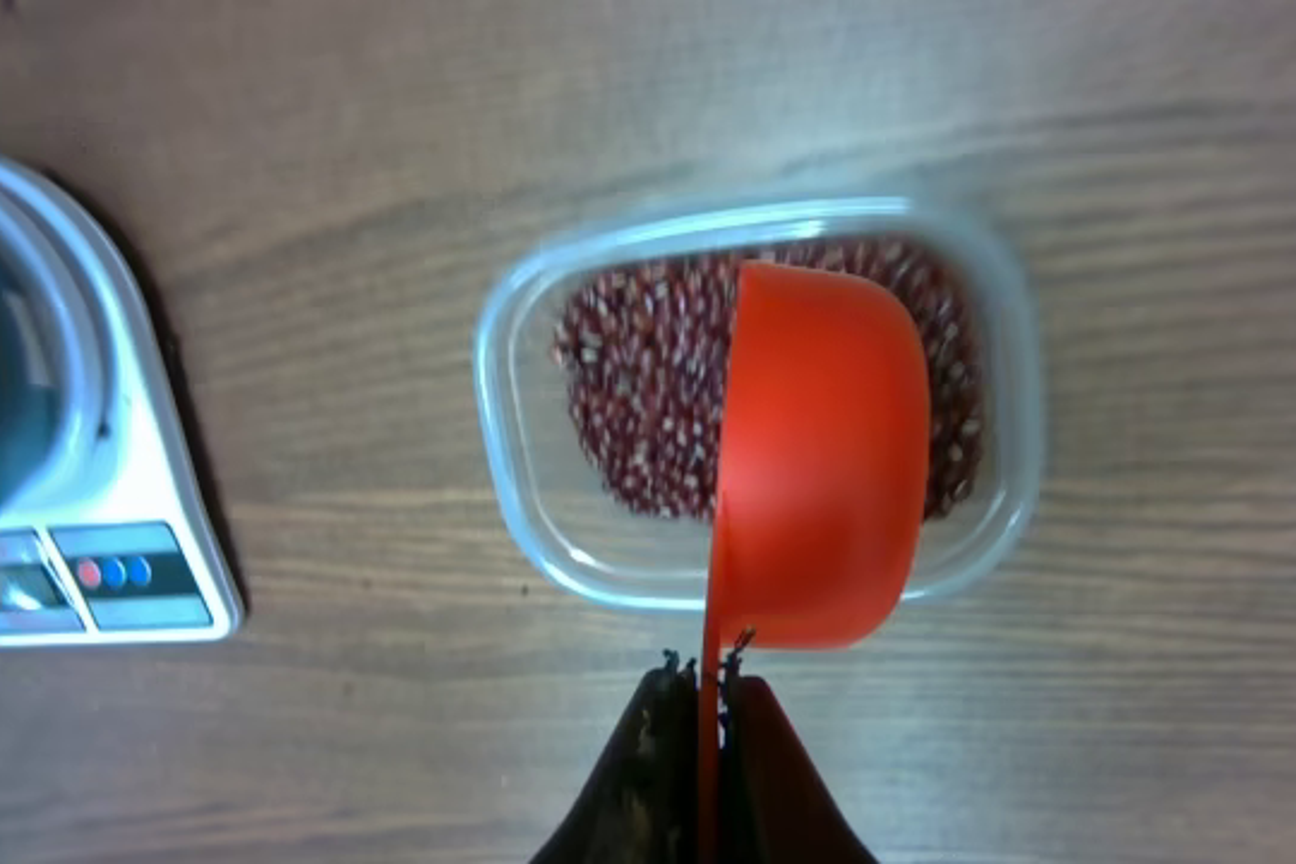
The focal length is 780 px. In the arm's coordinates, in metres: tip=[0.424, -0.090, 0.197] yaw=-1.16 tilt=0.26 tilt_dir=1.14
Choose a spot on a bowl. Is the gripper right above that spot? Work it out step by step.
Bowl: at (618, 555)
Spot straight below the gripper: (745, 645)
Gap right in the image ≈ -0.060 m
Gap up in the image ≈ -0.043 m (as if seen from straight overhead; perspective puts the point's pixel above the landing spot)
Image right, in the arm's axes = (cos(yaw), sin(yaw)) = (cos(-1.16), sin(-1.16)) = (0.399, -0.917)
Image up, in the arm's axes = (-sin(yaw), cos(yaw)) = (0.917, 0.399)
Move = gap right × image right + gap up × image up = -0.060 × (0.399, -0.917) + (-0.043) × (0.917, 0.399) = (-0.063, 0.038) m
New position = tip + move = (0.424, -0.090) + (-0.063, 0.038) = (0.361, -0.052) m
Distance to move = √((-0.063)² + 0.038²) = 0.074 m
Lined up (within 0.02 m)? 0.074 ≥ 0.02, so no
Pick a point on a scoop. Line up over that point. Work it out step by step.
Scoop: at (824, 409)
Spot straight below the gripper: (745, 645)
Gap right in the image ≈ 0.011 m
Gap up in the image ≈ 0.035 m
Image right, in the arm's axes = (cos(yaw), sin(yaw)) = (cos(-1.16), sin(-1.16)) = (0.399, -0.917)
Image up, in the arm's axes = (-sin(yaw), cos(yaw)) = (0.917, 0.399)
Move = gap right × image right + gap up × image up = 0.011 × (0.399, -0.917) + 0.035 × (0.917, 0.399) = (0.036, 0.004) m
New position = tip + move = (0.424, -0.090) + (0.036, 0.004) = (0.460, -0.086) m
Distance to move = √(0.036² + 0.004²) = 0.036 m
Lined up before the move (within 0.02 m)? 0.036 ≥ 0.02, so no
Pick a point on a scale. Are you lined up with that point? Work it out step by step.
Scale: at (94, 560)
Spot straight below the gripper: (745, 645)
Gap right in the image ≈ -0.322 m
Gap up in the image ≈ -0.084 m (as if seen from straight overhead; perspective puts the point's pixel above the landing spot)
Image right, in the arm's axes = (cos(yaw), sin(yaw)) = (cos(-1.16), sin(-1.16)) = (0.399, -0.917)
Image up, in the arm's axes = (-sin(yaw), cos(yaw)) = (0.917, 0.399)
Move = gap right × image right + gap up × image up = -0.322 × (0.399, -0.917) + (-0.084) × (0.917, 0.399) = (-0.206, 0.262) m
New position = tip + move = (0.424, -0.090) + (-0.206, 0.262) = (0.218, 0.172) m
Distance to move = √((-0.206)² + 0.262²) = 0.333 m
Lined up (within 0.02 m)? 0.333 ≥ 0.02, so no
